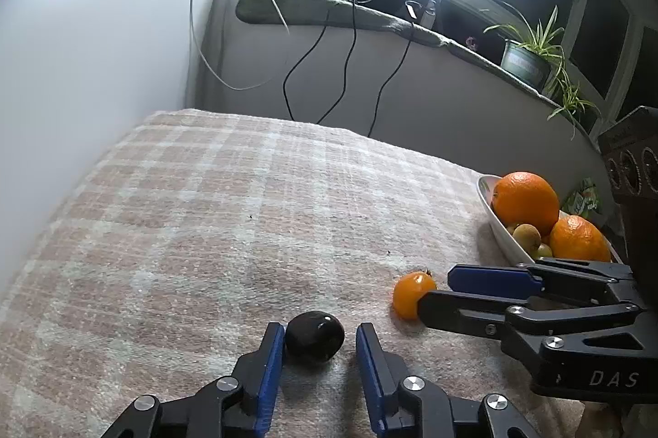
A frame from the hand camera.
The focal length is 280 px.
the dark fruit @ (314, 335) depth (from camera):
4.4in
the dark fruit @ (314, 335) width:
1.0in
